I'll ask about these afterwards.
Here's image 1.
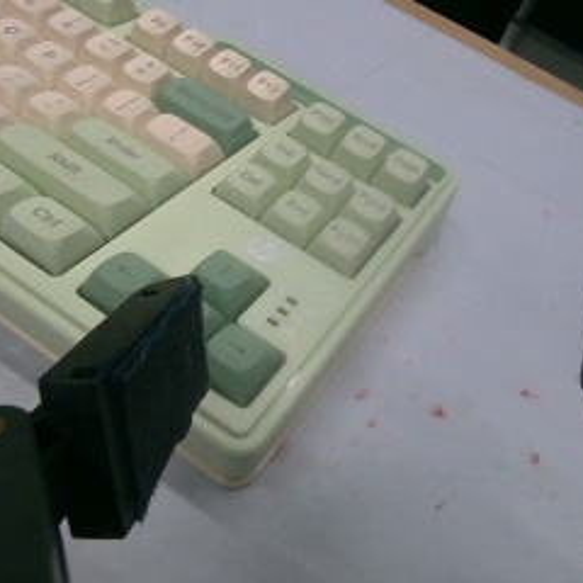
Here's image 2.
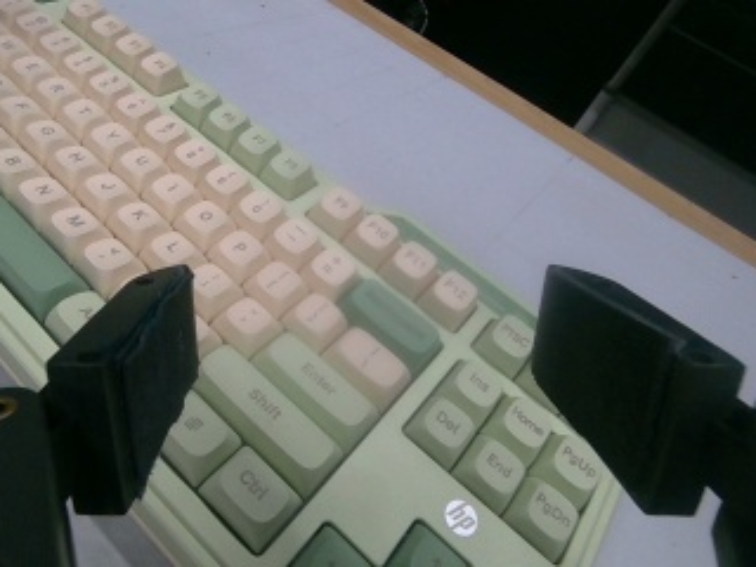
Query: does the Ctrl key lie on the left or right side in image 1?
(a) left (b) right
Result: (a) left
